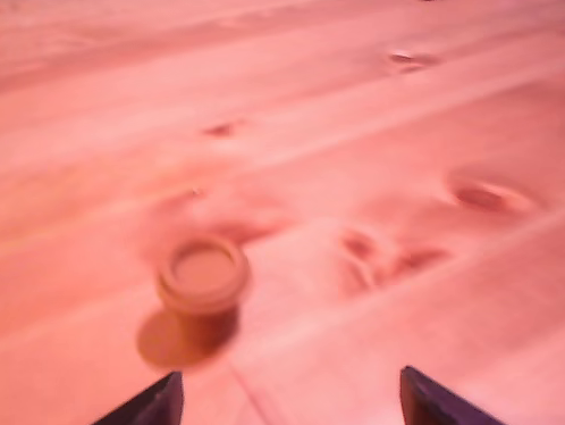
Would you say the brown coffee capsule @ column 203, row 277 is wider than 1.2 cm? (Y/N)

Y

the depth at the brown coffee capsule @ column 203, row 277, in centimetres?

That's 16.0 cm.

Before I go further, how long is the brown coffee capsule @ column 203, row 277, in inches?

around 1.5 in

